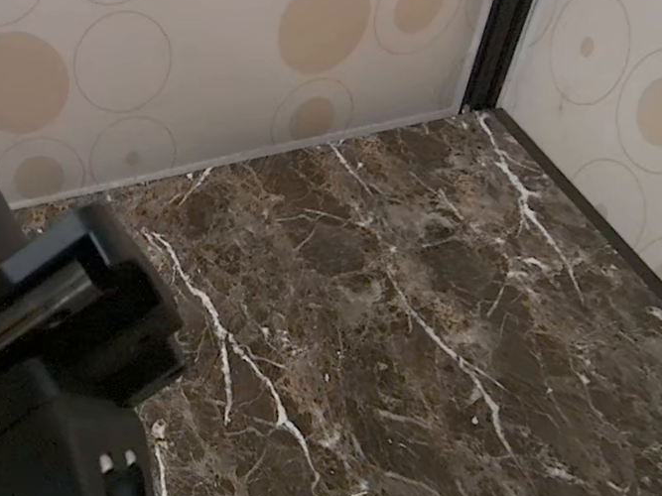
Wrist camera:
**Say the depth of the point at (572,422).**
Somewhere near 58.5 centimetres.

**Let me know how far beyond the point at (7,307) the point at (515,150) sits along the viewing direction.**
It's 70.9 centimetres farther away.

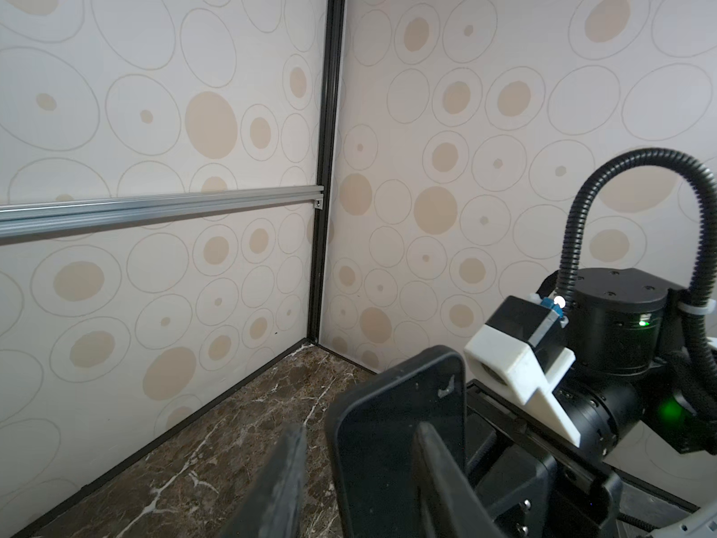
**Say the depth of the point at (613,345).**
Somewhere near 19.7 centimetres.

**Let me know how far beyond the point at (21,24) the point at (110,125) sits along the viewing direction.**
It's 8.9 centimetres farther away.

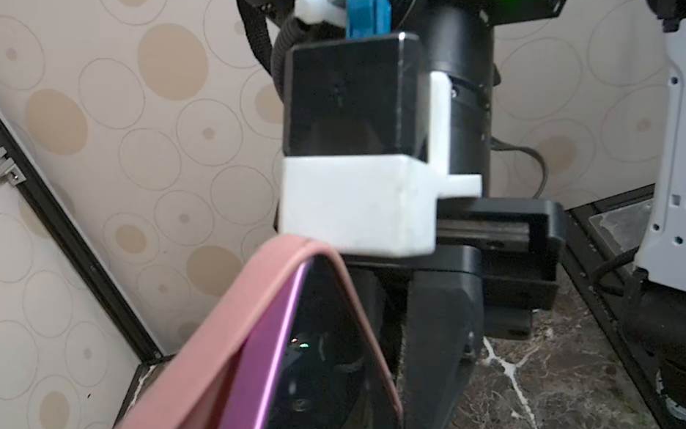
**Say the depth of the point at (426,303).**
Somewhere near 16.8 centimetres.

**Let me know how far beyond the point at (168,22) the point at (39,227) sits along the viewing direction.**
It's 11.3 centimetres farther away.

